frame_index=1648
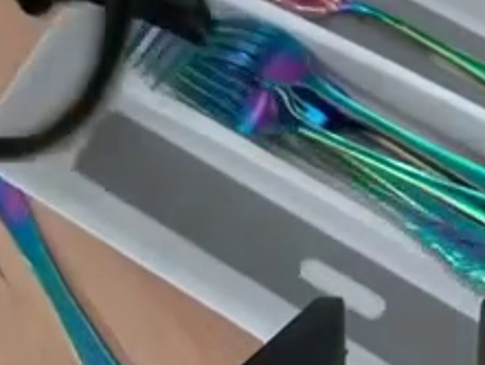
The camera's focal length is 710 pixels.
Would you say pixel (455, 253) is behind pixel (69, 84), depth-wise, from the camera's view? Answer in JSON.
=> {"answer": false}
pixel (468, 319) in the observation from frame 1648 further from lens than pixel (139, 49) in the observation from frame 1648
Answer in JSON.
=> {"answer": false}
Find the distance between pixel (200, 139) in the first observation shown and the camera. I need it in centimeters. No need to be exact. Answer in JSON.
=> {"answer_cm": 34}
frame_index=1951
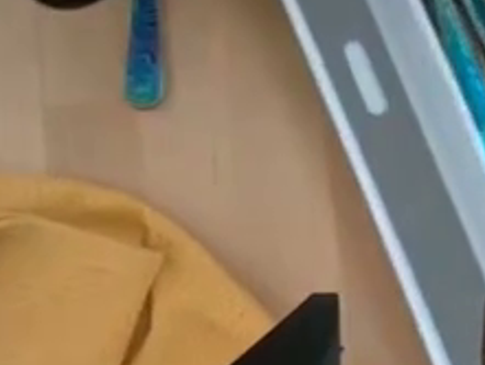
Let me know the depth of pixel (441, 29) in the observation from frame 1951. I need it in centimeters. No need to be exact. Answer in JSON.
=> {"answer_cm": 37}
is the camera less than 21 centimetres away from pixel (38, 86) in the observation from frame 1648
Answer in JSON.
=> {"answer": false}
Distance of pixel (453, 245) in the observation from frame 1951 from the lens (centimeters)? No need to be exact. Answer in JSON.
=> {"answer_cm": 36}
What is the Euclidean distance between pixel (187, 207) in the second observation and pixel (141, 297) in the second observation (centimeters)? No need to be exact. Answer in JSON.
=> {"answer_cm": 5}
